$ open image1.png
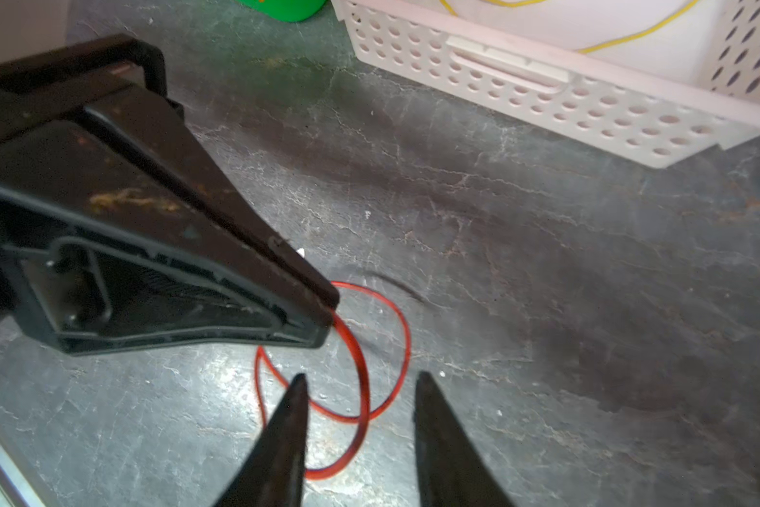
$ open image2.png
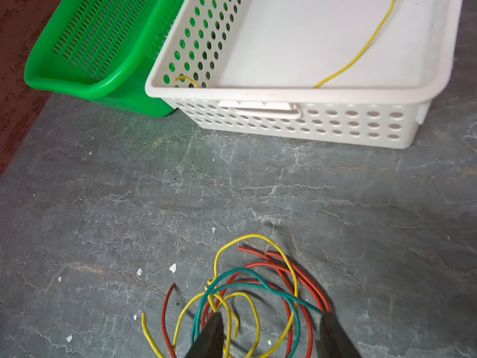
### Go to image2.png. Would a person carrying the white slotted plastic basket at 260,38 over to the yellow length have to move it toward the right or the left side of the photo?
right

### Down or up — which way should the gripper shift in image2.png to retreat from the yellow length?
down

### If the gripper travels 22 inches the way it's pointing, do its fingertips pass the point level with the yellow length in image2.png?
yes

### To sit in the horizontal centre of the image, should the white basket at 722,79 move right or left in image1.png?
left

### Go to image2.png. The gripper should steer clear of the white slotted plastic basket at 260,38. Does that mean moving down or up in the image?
down

